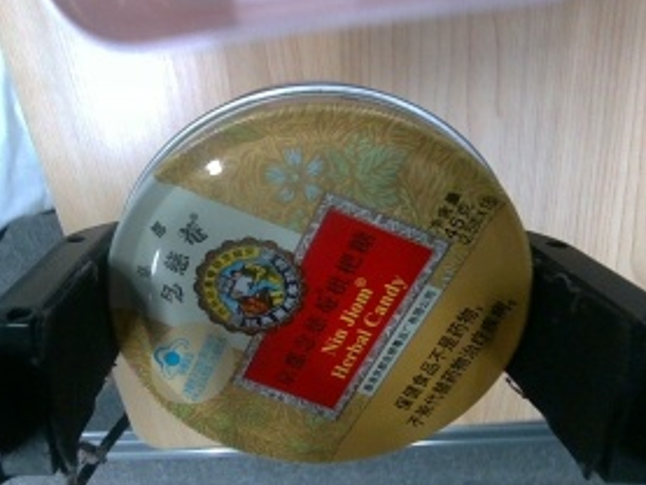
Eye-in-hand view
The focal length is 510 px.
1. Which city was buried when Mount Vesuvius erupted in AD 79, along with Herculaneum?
Pompeii was buried by the eruption along with Herculaneum.
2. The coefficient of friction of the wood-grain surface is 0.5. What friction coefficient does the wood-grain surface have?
It is 0.5.
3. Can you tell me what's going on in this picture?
Two black gripper jaws are on either side of a round gold Nin Jiom Herbal Candy tin above a light wood-grain surface, with part of a pink object at the top.
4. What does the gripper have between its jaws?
It has a round, gold-coloured tin of Nin Jiom Herbal Candy between its jaws.
5. How far off is the round candy tin at (320,273) from whoever took this picture? In millimetres, please. Digits only.
82
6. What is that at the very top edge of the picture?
It is the smooth, rounded edge of a pale pink object, possibly a tray or container.
